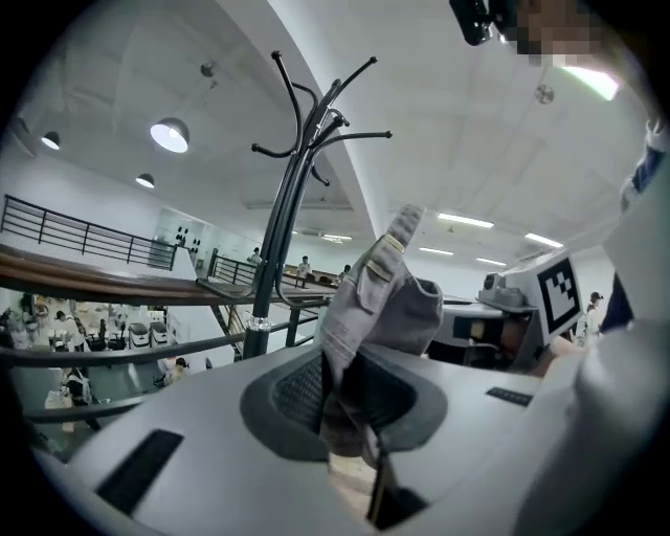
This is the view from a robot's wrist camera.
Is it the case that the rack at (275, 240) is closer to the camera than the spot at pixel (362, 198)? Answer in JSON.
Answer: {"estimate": true}
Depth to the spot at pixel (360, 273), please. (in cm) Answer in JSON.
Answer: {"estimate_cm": 9.6}
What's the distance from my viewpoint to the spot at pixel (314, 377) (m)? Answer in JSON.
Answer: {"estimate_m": 0.080}
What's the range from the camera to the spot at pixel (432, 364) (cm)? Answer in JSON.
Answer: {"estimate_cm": 6.5}
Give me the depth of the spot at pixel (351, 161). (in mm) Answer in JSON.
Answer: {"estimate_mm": 1268}
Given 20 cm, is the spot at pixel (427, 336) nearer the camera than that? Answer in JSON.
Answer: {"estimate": true}
